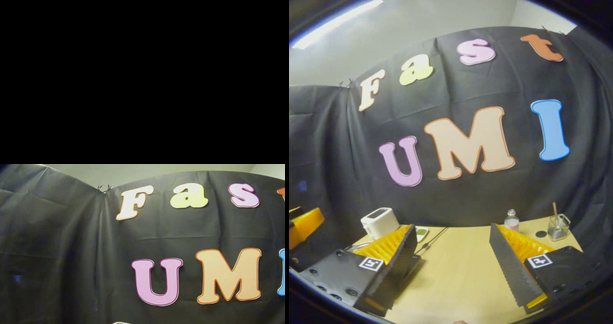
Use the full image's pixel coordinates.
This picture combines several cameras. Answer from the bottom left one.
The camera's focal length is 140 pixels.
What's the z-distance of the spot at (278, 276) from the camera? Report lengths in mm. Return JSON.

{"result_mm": 422}

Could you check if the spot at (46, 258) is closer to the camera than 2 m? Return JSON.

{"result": true}

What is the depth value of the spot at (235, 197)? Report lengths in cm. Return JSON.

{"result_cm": 64.4}

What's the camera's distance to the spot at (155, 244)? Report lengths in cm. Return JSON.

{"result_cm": 74.3}

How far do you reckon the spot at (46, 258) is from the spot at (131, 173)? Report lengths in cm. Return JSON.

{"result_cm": 101.6}

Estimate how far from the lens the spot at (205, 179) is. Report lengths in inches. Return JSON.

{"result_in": 29.7}

